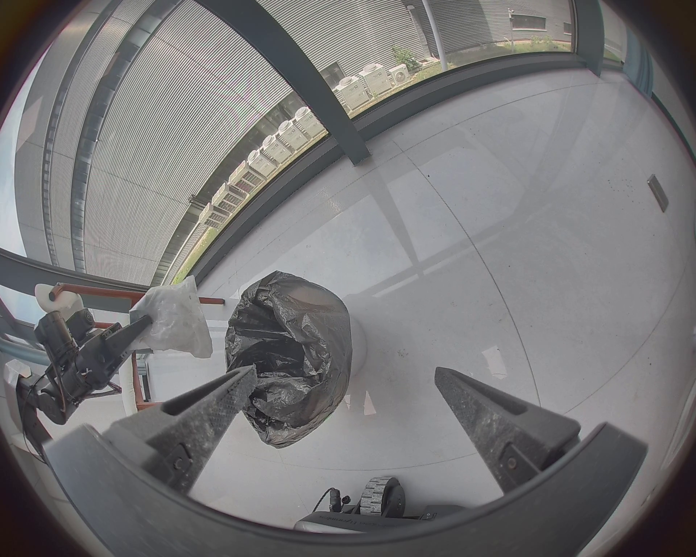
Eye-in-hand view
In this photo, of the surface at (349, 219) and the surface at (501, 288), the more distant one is the surface at (349, 219).
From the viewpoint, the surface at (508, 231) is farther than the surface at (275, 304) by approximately 6.8 cm.
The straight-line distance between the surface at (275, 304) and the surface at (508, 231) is 48.2 cm.
